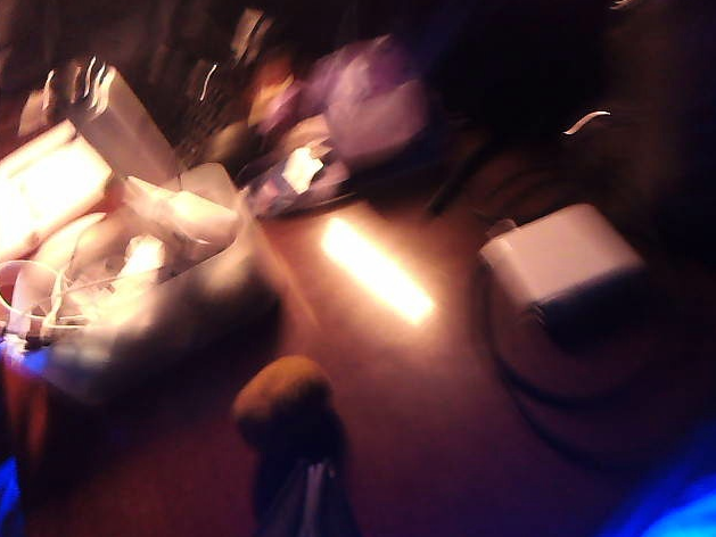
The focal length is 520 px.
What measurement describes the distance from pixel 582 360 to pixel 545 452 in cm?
7.3

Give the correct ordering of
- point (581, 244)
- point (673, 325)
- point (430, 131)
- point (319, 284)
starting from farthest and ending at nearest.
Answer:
point (430, 131)
point (319, 284)
point (581, 244)
point (673, 325)

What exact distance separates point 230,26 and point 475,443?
80.6 centimetres

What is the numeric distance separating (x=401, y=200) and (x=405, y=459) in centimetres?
27.9

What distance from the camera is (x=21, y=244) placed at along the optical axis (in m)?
0.74

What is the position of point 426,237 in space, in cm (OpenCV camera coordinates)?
(6.6, -3.0, 49.7)

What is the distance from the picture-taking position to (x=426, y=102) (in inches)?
21.86

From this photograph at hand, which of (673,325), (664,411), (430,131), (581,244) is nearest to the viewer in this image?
(664,411)

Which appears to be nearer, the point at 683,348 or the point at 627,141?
the point at 683,348

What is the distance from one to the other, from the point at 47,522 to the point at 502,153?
1.743 ft

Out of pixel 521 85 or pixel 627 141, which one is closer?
pixel 627 141

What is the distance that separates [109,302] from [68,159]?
530 mm

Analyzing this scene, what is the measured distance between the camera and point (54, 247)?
27.23 inches

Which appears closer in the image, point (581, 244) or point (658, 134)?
point (658, 134)

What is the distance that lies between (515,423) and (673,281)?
16.1 centimetres

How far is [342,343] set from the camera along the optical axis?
17.39 inches

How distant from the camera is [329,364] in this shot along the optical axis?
1.414ft

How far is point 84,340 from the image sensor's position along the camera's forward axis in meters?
0.43

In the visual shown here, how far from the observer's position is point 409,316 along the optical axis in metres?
0.44

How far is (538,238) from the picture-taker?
0.41m

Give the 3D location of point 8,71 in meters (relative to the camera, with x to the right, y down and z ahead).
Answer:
(-0.791, -0.447, 1.178)

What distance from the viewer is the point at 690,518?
0.28 meters

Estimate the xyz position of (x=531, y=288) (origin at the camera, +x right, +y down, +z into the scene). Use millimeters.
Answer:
(129, 15, 385)
